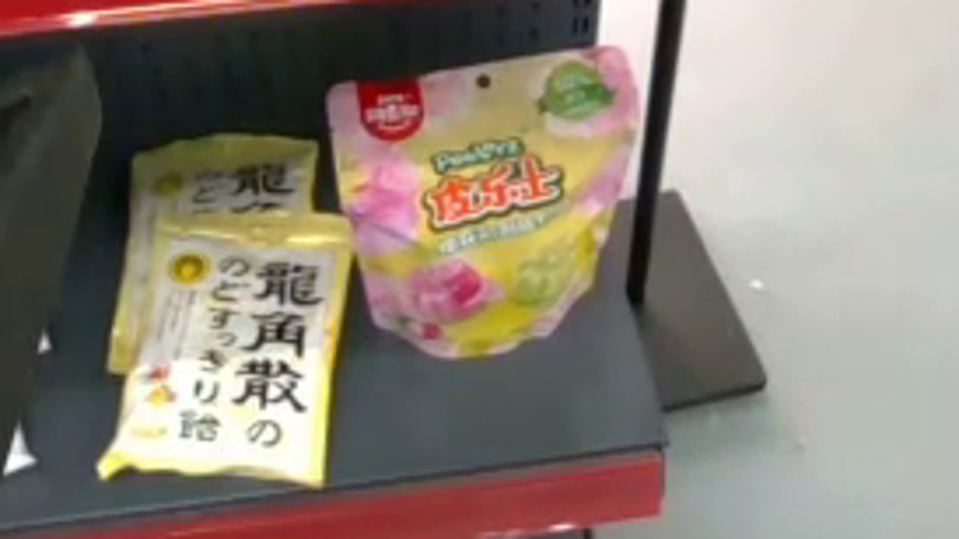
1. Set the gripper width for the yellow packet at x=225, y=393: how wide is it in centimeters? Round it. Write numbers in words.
Twelve centimetres
